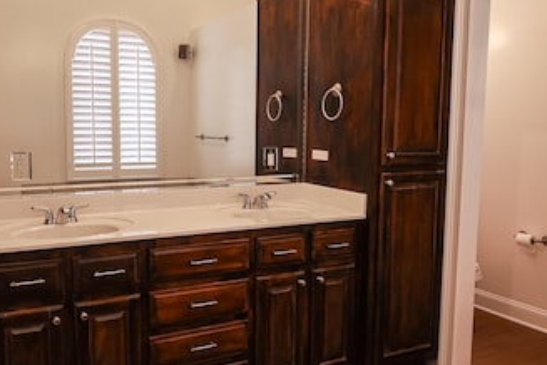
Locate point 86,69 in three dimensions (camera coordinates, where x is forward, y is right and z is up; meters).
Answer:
(2.50, -0.92, 0.55)

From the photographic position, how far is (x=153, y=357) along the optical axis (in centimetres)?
219

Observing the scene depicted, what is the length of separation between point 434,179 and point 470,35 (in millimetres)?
752

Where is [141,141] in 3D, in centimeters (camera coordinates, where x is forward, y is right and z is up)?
(269, -69, 21)

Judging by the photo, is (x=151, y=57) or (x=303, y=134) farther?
(x=303, y=134)

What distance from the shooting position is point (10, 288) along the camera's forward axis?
1.87 metres

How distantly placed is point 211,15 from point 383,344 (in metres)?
1.95

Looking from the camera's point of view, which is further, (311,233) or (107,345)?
(311,233)

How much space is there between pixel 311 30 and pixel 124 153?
1289 millimetres

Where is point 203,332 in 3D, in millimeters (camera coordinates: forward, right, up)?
(2315, -316, -659)

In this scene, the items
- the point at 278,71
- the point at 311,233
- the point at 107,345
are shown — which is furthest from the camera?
the point at 278,71

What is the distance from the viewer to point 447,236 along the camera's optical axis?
2.93 meters

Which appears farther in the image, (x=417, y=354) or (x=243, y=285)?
(x=417, y=354)

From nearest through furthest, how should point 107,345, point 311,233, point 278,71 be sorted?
1. point 107,345
2. point 311,233
3. point 278,71

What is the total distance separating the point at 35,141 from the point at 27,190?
23 centimetres

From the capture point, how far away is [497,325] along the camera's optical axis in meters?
3.77

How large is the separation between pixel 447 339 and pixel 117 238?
6.25 feet

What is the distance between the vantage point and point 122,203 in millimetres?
2623

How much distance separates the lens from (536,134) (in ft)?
12.2

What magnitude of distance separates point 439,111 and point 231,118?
110 centimetres

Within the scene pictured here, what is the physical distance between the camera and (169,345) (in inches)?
87.6

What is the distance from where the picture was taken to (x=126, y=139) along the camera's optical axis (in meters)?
2.64

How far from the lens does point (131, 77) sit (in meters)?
2.64
